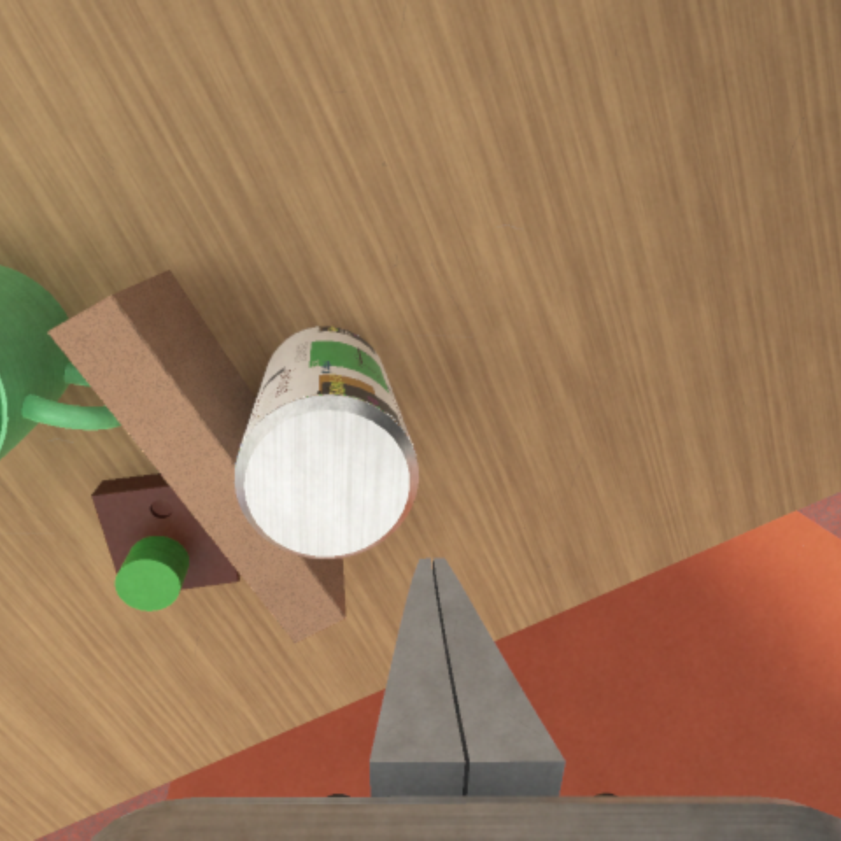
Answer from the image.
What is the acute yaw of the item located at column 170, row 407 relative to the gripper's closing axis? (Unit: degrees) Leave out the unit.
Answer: 63
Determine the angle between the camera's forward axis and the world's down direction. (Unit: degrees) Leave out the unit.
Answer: 23
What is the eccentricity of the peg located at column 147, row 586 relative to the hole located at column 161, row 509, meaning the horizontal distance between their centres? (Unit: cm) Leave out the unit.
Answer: 3.4
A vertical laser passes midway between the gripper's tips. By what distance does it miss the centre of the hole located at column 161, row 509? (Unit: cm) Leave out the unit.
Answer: 13.8
